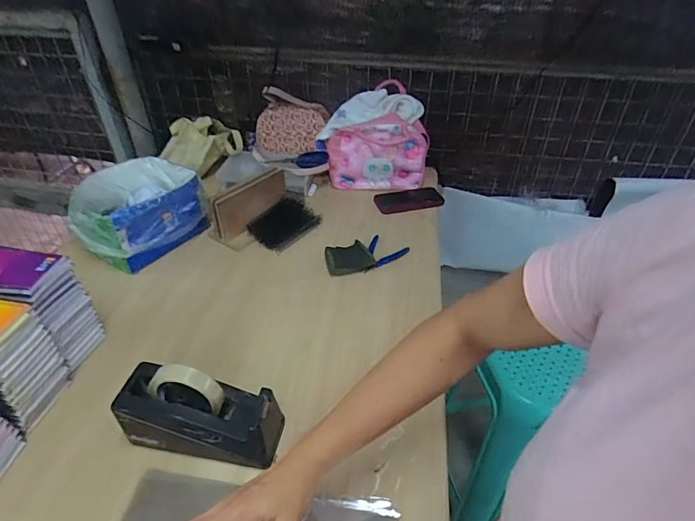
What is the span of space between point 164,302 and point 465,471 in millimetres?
1147

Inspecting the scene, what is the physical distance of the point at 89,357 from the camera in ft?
2.421

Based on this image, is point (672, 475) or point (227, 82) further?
point (227, 82)

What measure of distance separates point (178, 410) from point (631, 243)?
1.732ft

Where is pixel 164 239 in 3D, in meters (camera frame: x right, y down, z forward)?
(-0.395, -0.046, 0.939)

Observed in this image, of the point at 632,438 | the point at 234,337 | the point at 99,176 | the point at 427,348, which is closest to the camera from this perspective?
the point at 632,438

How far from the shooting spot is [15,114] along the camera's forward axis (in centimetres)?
150.9

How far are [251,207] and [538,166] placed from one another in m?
0.947

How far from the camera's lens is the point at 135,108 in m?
1.317

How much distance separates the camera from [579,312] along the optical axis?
279 millimetres

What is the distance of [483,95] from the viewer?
1279 mm

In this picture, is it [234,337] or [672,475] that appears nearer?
[672,475]

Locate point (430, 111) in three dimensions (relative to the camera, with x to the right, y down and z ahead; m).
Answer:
(0.246, -0.443, 1.291)

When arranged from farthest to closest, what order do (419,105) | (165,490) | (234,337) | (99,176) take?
(419,105)
(99,176)
(234,337)
(165,490)

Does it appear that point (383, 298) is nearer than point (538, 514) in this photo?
No

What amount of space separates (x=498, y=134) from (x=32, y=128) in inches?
61.77

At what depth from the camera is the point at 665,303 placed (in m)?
0.219

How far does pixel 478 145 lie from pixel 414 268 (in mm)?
634

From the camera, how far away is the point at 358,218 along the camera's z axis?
1094mm

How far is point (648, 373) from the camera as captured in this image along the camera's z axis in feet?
0.685

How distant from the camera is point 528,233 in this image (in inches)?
57.67

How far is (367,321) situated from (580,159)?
99.4cm

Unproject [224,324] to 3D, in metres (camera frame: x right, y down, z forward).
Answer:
(-0.219, 0.113, 0.775)
